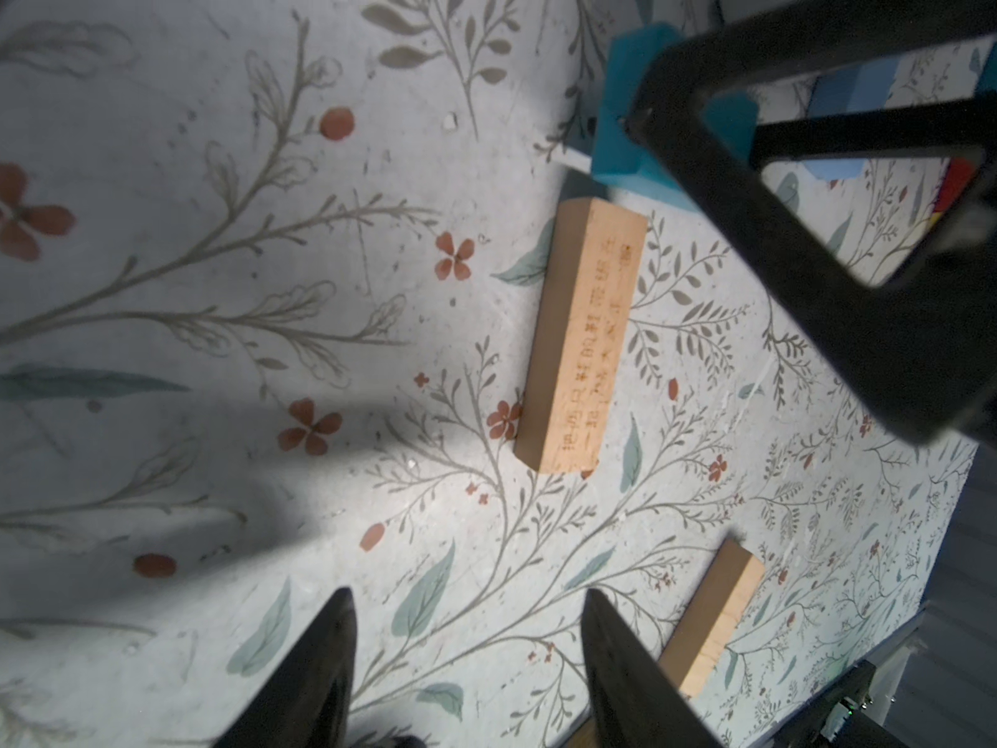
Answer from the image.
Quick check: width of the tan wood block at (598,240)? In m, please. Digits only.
0.027
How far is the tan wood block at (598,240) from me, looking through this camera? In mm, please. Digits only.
114
